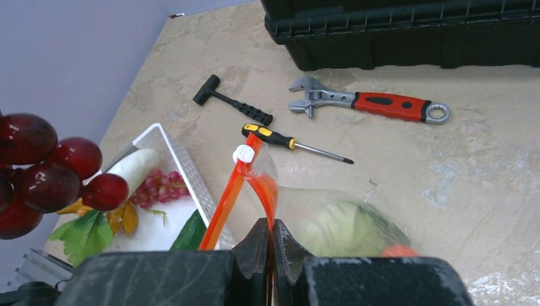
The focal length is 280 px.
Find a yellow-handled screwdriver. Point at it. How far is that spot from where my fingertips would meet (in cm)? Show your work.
Where the fingertips would meet: pixel (270, 224), depth ≈ 14.6 cm
Yellow-handled screwdriver: pixel (276, 136), depth ≈ 45.7 cm
Ahead = object depth - fingertip depth = 45.7 - 14.6 = 31.1 cm
Right of the fingertips ≈ 0.5 cm
Down from the fingertips ≈ -6.8 cm
Total distance = √(ahead² + right² + down²) = √(31.1² + 0.5² + (-6.8)²) = 31.8 cm
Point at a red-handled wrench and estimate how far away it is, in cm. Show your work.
Pixel: (409, 108)
Opposite edges: (305, 96), (442, 123)
Span in the image = √((442 - 305)² + (123 - 96)²) = 140 px
Actual span ≈ 21.0 cm
Distance = focal length · actual span / span in the image = 280 · 21.0 / 140 = 42.0 cm
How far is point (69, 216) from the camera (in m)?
0.636
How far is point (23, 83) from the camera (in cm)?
58.3
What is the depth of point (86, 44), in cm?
68.0
